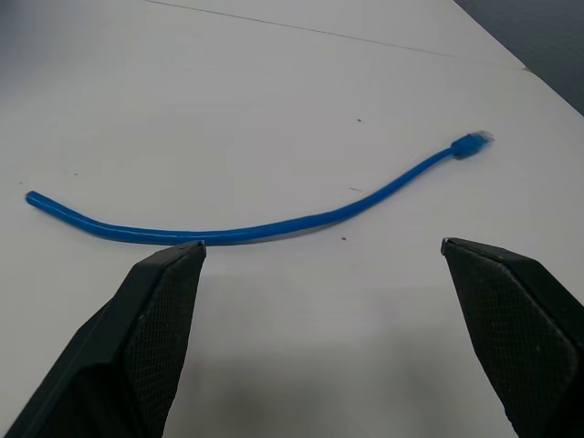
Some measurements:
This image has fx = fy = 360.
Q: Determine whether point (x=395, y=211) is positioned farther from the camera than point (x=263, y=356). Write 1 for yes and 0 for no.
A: 1
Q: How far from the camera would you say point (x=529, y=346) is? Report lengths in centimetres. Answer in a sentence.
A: I'd say 7 centimeters.
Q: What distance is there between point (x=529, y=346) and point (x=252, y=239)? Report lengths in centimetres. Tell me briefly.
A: About 10 centimeters, straight-line.
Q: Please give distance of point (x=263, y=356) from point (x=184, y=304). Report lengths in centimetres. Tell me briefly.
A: approx 4 centimeters
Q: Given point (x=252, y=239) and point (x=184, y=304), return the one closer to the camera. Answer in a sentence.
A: That would be point (x=184, y=304).
